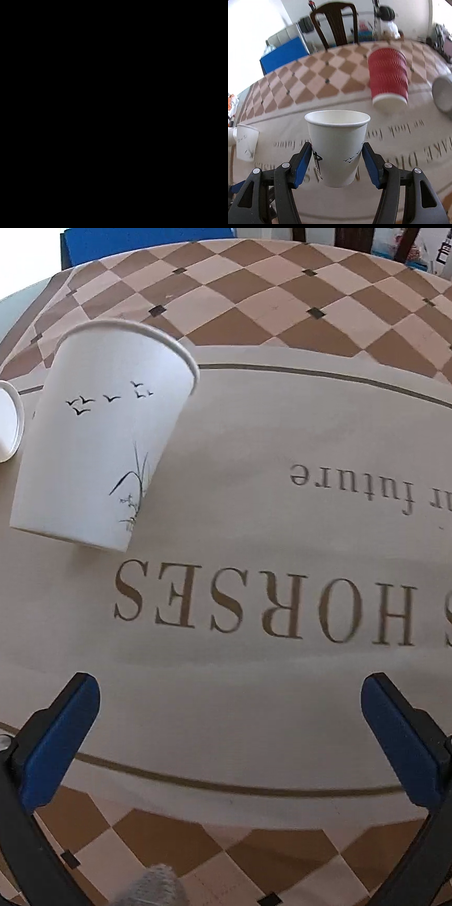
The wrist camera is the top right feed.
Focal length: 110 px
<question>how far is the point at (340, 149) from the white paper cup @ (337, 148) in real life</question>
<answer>3 mm</answer>
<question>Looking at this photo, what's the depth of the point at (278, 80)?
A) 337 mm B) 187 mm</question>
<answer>A)</answer>
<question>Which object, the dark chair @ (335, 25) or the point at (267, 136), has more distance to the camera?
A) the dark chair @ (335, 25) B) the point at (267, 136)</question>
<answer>A)</answer>
